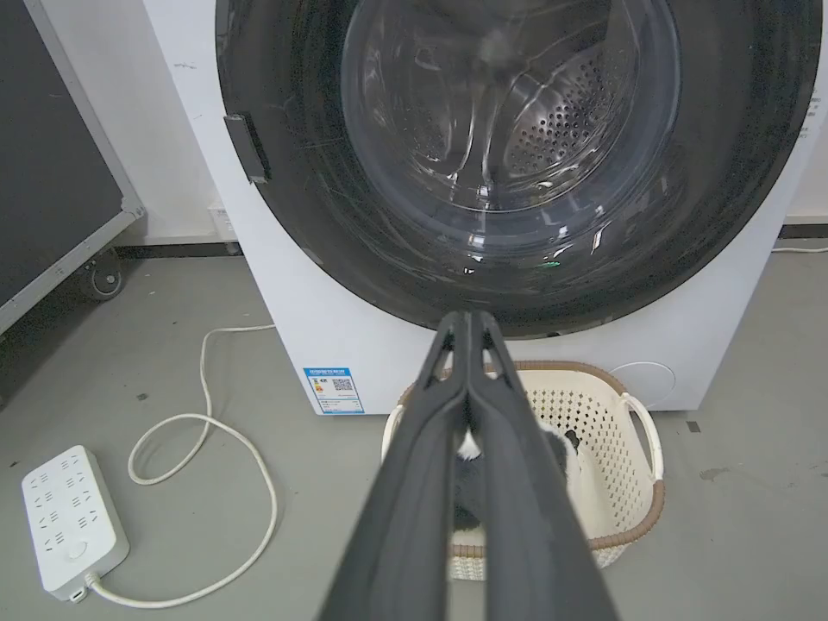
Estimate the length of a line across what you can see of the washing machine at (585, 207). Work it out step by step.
True size ≈ 59.3 cm
Endpoints: (225, 207), (787, 207)
Size in the image = 787 − 225 = 562 px
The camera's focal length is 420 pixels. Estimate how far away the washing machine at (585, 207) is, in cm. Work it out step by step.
Depth = focal length × true size / size in the image = 420 × 59.3 / 562 = 44.3 cm
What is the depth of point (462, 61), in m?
0.39
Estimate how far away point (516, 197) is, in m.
0.47
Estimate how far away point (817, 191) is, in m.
0.97
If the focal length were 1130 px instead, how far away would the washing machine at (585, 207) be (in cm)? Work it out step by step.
Depth = focal length × true size / size in the image = 1130 × 59.3 / 562 = 119.2 cm
